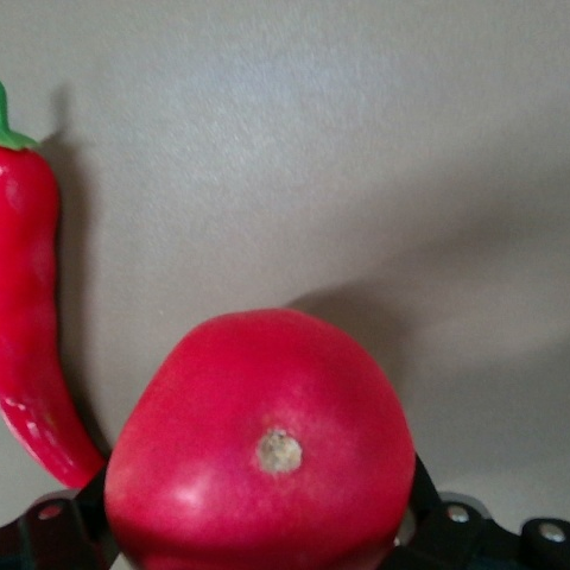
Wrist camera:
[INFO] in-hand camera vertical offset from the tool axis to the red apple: up by 3.5 centimetres
